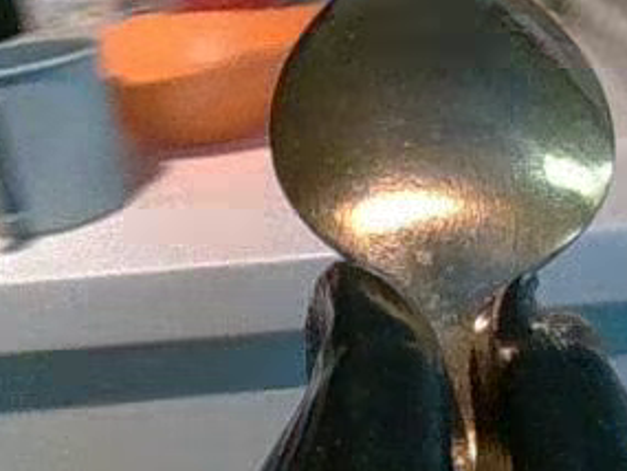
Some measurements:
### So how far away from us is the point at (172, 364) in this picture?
16.9 inches

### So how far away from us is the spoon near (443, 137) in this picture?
4.3 inches

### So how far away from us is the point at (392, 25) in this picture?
4.6 inches

